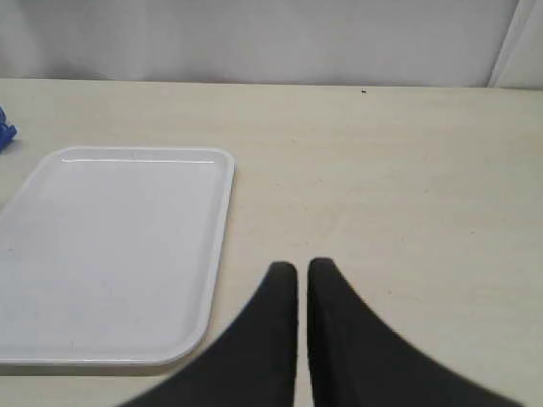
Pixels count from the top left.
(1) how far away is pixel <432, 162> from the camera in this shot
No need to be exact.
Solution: 0.50 m
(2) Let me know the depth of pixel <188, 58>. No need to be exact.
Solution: 0.66 m
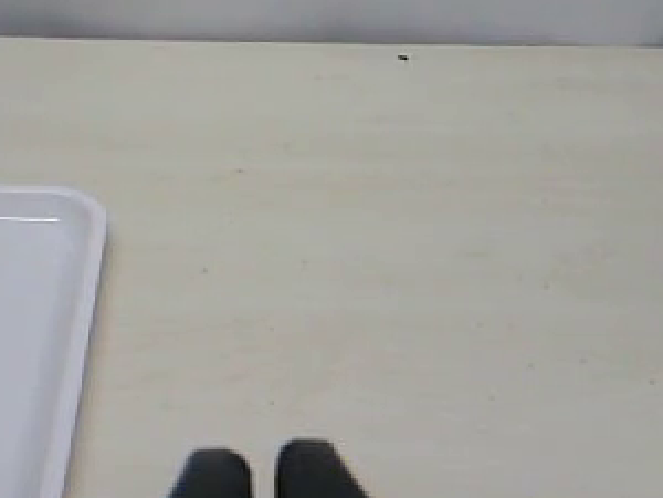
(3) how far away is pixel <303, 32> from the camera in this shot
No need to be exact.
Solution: 0.69 m
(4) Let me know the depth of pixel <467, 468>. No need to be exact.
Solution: 0.38 m
